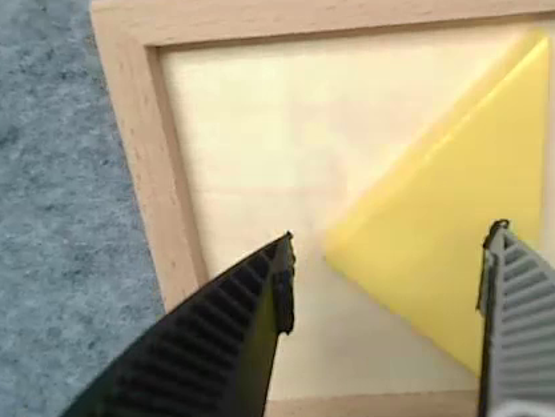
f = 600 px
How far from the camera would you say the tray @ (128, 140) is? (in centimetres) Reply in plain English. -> The tray @ (128, 140) appears at a camera distance of 13.3 cm.
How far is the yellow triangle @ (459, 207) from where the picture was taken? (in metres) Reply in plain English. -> The yellow triangle @ (459, 207) lies at roughly 0.130 m from the camera.
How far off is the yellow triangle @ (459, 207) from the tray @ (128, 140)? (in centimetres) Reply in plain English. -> The direct distance between the tray @ (128, 140) and the yellow triangle @ (459, 207) works out to 7.4 cm.
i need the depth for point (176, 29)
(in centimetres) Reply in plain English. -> Seen from the camera, point (176, 29) lies at a depth of 12.1 cm.
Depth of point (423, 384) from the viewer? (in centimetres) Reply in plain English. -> Point (423, 384) is at a depth of 16.3 cm.
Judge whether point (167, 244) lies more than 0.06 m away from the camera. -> yes
